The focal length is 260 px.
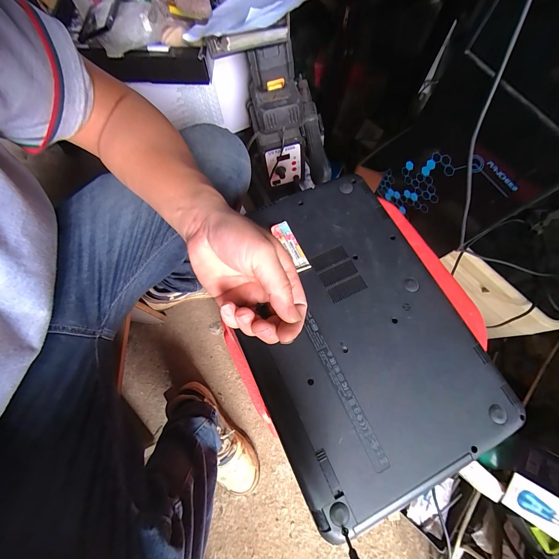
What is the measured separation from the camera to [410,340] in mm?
276

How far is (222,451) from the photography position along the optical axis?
57.9 cm

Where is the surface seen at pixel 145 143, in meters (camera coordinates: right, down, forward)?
(-0.133, -0.134, 0.258)

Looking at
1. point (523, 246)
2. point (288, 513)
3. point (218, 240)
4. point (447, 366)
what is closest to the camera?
point (218, 240)

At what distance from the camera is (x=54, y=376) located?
12.60 inches

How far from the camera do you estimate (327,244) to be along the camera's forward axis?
309 mm

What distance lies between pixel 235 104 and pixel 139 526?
2.562 ft

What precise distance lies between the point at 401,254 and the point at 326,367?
15.5cm

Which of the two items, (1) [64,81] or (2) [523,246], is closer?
(1) [64,81]

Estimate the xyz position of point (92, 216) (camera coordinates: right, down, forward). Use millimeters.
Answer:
(-256, -87, 358)

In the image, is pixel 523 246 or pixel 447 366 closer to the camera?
pixel 447 366

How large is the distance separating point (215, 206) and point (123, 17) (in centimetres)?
40.7

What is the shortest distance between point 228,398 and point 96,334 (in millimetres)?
430

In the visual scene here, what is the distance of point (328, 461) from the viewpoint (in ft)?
0.796

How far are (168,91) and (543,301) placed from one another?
783 mm

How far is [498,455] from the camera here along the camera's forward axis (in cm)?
46.6

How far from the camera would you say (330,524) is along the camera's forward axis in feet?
0.752

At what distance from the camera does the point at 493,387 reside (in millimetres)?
259

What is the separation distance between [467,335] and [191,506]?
1.309ft

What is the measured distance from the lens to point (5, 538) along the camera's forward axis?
0.242 meters

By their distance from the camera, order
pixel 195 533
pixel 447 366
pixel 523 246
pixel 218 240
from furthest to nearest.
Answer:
1. pixel 523 246
2. pixel 195 533
3. pixel 447 366
4. pixel 218 240

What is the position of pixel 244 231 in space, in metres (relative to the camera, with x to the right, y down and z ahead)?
(-0.027, -0.037, 0.202)
